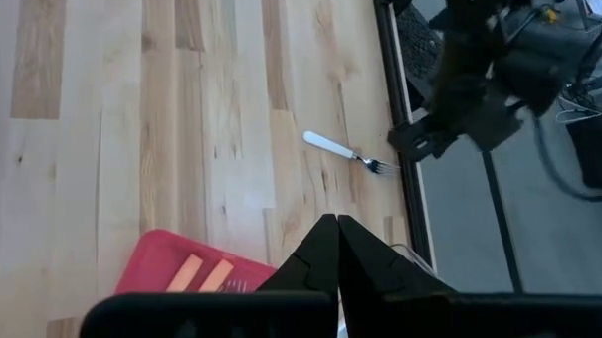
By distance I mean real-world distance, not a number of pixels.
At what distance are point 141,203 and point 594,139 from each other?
2.820 metres

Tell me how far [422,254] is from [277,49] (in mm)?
405

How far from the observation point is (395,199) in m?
0.534

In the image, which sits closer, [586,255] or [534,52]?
[534,52]

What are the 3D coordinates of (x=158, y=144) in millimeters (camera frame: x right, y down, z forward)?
(-184, -31, 420)

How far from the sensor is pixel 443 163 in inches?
67.96

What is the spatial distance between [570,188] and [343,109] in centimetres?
231.9

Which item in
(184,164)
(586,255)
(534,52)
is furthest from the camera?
(586,255)

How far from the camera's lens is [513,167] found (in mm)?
1934

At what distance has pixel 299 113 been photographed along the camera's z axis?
505 millimetres

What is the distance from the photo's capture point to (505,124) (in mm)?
359

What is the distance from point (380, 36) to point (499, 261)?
1.617m

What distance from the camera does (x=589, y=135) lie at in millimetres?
2170

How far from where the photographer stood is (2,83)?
0.374 meters

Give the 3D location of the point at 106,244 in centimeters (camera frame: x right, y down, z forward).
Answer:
(-22.5, 8.7, 37.3)

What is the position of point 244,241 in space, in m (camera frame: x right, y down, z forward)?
(-0.075, 0.096, 0.430)

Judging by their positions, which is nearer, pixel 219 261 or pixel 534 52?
pixel 534 52

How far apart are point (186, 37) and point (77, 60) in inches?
5.56

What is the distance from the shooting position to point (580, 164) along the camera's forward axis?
221.8 cm

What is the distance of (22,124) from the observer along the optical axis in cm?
37.1

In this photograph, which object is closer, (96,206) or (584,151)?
(96,206)

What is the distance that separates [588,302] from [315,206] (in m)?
0.446

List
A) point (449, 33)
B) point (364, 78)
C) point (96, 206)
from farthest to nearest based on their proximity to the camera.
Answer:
1. point (364, 78)
2. point (96, 206)
3. point (449, 33)
